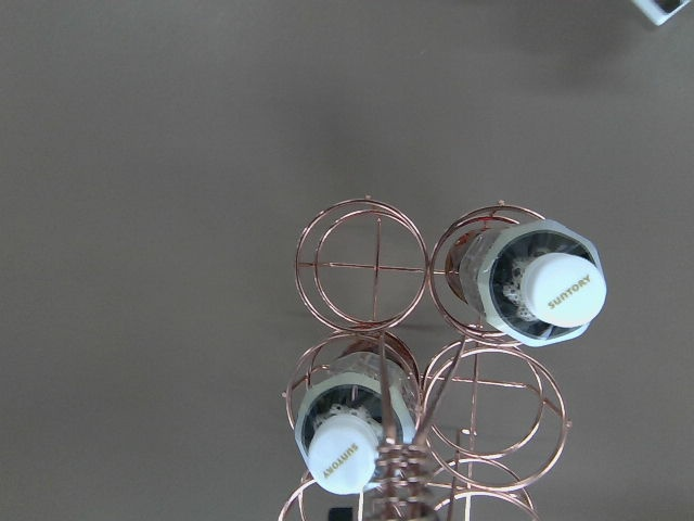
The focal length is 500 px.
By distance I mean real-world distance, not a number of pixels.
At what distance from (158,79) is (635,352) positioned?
550 millimetres

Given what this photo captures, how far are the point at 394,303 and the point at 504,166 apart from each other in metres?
0.174

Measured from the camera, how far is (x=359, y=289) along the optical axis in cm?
50.5

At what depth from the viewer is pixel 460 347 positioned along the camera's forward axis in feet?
1.541

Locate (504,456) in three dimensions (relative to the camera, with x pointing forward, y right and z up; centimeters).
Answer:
(48.9, 15.2, -18.7)

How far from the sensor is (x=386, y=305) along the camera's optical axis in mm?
502

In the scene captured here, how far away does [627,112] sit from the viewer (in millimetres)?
492

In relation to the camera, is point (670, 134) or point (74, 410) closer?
point (670, 134)

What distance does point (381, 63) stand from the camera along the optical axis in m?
0.511

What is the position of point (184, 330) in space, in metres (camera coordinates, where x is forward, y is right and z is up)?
(0.515, -0.166, -0.068)

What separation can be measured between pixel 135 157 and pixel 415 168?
11.43 inches

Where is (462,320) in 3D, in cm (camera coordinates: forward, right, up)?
(49.5, 11.3, -5.6)

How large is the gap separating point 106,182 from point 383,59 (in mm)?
313

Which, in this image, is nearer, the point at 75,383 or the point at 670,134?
the point at 670,134

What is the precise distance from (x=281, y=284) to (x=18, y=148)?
31.8 cm

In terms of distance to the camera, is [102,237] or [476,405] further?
[102,237]

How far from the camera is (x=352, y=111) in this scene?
51.1cm

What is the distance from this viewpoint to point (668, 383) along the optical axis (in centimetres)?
48.0

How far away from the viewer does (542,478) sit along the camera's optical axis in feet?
1.591

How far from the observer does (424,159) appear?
0.505m

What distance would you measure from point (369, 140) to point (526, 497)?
0.380 metres
